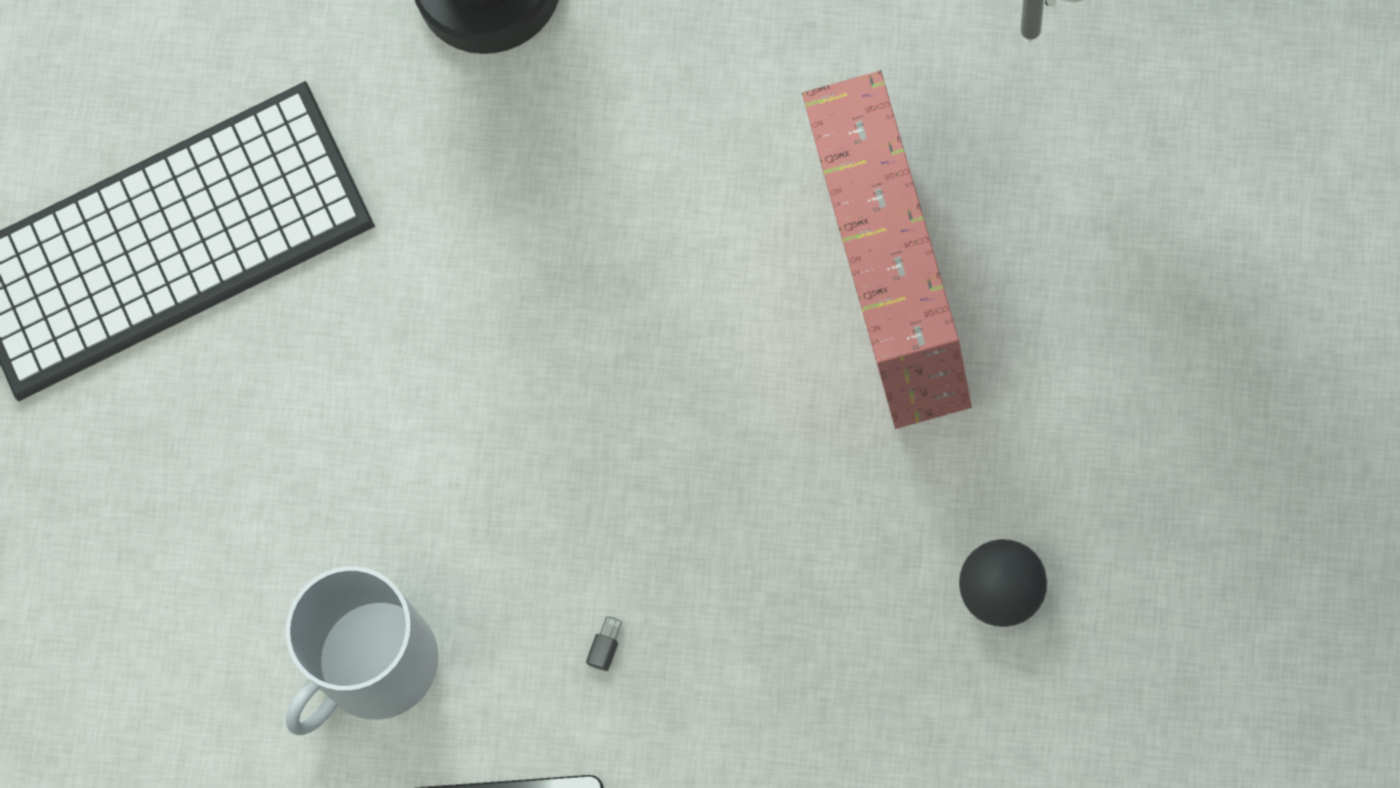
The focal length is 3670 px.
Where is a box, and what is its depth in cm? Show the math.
Position in the image: (888, 249)
Opposite edges: (841, 81), (936, 417)
Size in pixels = √((936 − 841)² + (417 − 81)²) = 349 px
Physical size ≈ 25.9 cm
Depth = focal length × physical size ÷ size in pixels = 3670 × 25.9 ÷ 349 = 272.4 cm
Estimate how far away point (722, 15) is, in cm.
280.3
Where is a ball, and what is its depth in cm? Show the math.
Position in the image: (1003, 583)
Opposite edges: (959, 583), (1046, 583)
Size in pixels = 1046 − 959 = 87 px
Physical size ≈ 6.1 cm
Depth = focal length × physical size ÷ size in pixels = 3670 × 6.1 ÷ 87 = 257.3 cm
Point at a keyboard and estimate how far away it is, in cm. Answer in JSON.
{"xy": [172, 238], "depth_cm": 278.9}
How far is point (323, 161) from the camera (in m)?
2.791
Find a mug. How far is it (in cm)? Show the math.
Position in the image: (358, 648)
Opposite edges: (362, 567), (362, 717)
Size in pixels = 717 − 567 = 150 px
Physical size ≈ 11.1 cm
Depth = focal length × physical size ÷ size in pixels = 3670 × 11.1 ÷ 150 = 271.6 cm
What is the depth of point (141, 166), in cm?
281.2
